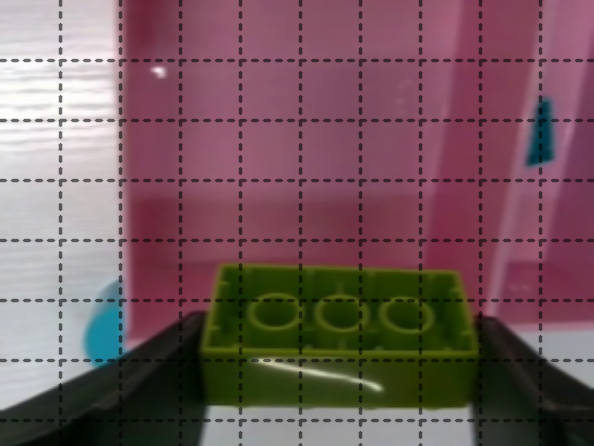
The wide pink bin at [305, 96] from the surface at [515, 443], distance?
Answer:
0.209 m
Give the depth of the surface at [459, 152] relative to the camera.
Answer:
0.273 m
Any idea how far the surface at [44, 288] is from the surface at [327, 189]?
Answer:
0.140 m
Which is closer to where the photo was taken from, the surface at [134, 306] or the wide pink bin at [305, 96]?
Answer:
the surface at [134, 306]
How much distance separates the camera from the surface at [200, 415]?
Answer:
0.134 m
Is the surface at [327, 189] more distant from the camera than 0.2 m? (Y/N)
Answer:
Y
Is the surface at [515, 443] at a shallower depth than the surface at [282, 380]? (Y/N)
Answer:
Y
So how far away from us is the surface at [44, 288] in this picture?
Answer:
0.277 m
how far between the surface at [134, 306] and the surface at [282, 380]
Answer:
0.109 m
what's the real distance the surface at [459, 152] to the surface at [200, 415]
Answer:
0.188 m
